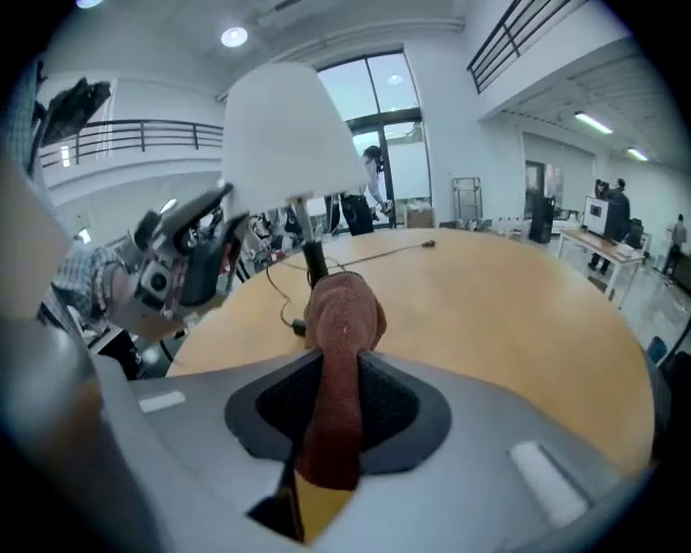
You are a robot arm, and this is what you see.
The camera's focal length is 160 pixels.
What is the depth value of the cloth at column 337, row 323? Reply in plain English.
=> About 10.7 cm.
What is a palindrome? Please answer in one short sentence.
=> A palindrome is a word or phrase that reads the same forwards and backwards.
Which is nearer in depth, the spot at column 310, row 258 or the shade at column 286, row 134? Reply in plain English.
=> The shade at column 286, row 134 is closer.
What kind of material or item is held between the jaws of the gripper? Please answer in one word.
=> Cloth
Work out how much farther the spot at column 235, row 355 lies from the camera than the spot at column 327, row 406 does. Reply in plain English.
=> 12.3 cm farther.
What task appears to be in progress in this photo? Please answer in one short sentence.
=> The robot appears to be wiping or dusting a table lamp.
Which has the lower depth value, the spot at column 385, row 272 or the spot at column 212, row 202? Reply in plain English.
=> The spot at column 212, row 202.
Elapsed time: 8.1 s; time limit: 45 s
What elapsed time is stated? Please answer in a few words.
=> 8.1 seconds
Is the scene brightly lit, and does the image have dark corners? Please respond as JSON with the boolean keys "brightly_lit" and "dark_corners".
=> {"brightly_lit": true, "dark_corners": true}
